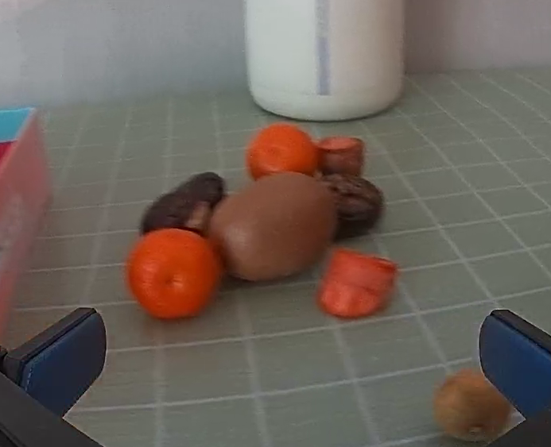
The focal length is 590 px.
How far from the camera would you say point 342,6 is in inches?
15.65

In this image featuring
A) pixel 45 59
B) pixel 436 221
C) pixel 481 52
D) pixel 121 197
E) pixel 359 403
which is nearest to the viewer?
pixel 359 403

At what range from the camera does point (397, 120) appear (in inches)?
17.32

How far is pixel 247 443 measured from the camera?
0.19 m

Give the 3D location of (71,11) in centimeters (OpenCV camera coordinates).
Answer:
(-18.9, -19.2, 50.0)

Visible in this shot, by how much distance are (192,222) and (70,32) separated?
327 millimetres

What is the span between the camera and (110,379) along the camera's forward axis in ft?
0.72

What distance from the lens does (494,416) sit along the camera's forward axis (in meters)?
0.17

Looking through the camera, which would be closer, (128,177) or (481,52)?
(128,177)

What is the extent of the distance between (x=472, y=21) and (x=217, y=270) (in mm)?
429

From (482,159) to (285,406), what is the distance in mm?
238

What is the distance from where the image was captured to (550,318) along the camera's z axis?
233mm

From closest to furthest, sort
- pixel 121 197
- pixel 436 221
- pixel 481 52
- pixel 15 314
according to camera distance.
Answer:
1. pixel 15 314
2. pixel 436 221
3. pixel 121 197
4. pixel 481 52

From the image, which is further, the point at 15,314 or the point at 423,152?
the point at 423,152

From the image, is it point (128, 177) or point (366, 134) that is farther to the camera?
point (366, 134)

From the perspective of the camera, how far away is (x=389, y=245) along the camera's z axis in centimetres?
29.3

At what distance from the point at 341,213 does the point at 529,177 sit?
0.14 meters

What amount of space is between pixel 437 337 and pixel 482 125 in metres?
0.24

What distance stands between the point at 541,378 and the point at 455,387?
7.0 cm

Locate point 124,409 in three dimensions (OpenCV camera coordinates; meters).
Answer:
(-0.055, 0.068, 0.205)

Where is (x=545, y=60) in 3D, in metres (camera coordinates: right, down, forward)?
(0.287, -0.170, 0.571)

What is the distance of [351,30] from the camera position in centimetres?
40.6

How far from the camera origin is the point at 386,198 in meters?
0.33
